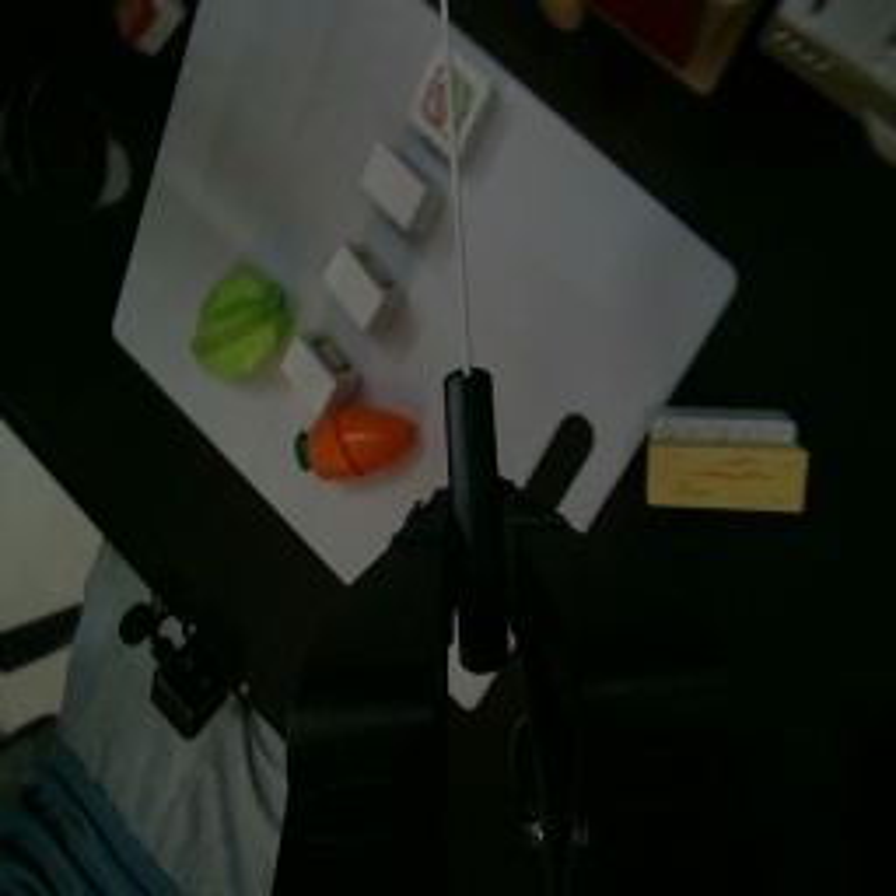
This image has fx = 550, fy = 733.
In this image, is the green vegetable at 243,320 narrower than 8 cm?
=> yes
